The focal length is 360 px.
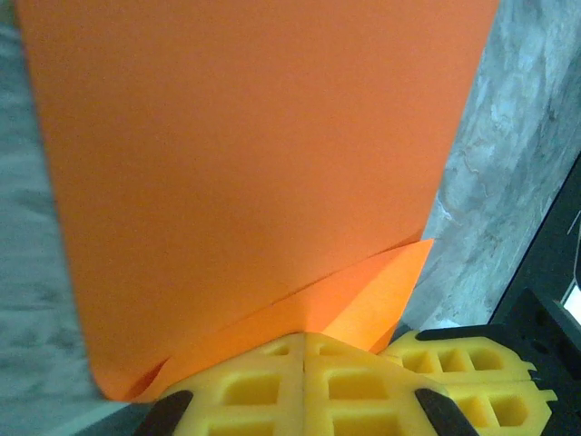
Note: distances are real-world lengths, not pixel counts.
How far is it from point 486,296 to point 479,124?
0.19 meters

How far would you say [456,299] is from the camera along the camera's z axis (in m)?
0.20

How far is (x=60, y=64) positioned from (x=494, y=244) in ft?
0.77

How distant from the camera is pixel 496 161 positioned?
0.15m

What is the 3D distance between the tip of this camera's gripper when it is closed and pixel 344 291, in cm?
2.0

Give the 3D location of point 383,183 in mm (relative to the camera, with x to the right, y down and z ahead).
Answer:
(22, -9, 89)

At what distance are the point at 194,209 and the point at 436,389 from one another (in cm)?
5.2

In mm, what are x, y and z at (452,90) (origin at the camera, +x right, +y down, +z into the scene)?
(43, -35, 96)

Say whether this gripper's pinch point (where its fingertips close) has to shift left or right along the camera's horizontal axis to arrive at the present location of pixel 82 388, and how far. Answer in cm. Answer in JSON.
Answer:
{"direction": "left", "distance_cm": 3.3}

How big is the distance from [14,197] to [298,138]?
41mm

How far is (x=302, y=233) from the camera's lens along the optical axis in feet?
0.24

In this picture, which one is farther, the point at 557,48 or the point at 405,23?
the point at 557,48

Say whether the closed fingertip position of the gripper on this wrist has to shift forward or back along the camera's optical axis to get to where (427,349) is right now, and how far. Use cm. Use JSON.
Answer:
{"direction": "forward", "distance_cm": 4.0}

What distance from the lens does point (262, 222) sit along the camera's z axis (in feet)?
0.21

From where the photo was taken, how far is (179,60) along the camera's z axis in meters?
0.04

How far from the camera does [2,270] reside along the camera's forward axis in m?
0.04

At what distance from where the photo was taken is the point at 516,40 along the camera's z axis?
0.12 meters

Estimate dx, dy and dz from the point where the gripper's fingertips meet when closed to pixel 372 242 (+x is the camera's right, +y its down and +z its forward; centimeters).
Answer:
(2.0, -2.9, 0.5)

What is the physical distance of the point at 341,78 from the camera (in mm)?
65

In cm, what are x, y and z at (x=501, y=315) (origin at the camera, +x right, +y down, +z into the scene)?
(19.4, 9.1, 33.1)

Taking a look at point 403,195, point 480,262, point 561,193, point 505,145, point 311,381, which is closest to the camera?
point 311,381

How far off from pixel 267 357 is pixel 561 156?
28.7cm

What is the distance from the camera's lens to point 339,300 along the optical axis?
9.6cm

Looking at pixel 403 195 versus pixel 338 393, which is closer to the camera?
pixel 338 393

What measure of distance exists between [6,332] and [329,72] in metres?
0.06

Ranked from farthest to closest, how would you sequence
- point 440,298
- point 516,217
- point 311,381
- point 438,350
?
point 516,217
point 440,298
point 438,350
point 311,381

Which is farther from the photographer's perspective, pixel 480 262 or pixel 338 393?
pixel 480 262
